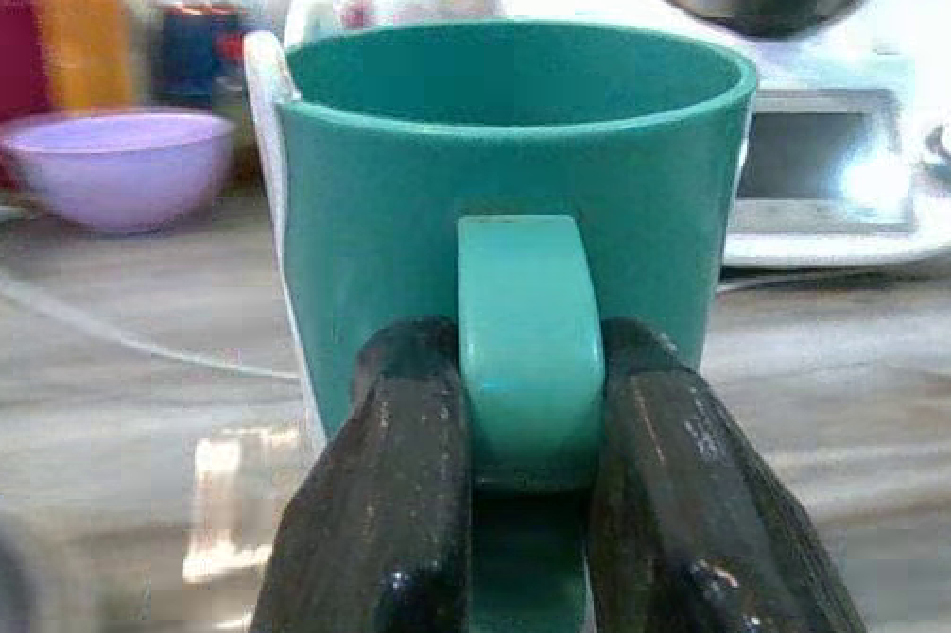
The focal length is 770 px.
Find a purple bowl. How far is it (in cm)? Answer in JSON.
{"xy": [120, 172], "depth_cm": 47.4}
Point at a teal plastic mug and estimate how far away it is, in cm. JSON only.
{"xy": [518, 178], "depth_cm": 9.2}
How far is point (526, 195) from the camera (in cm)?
9.3
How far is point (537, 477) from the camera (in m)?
0.077
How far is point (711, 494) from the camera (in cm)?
6.3
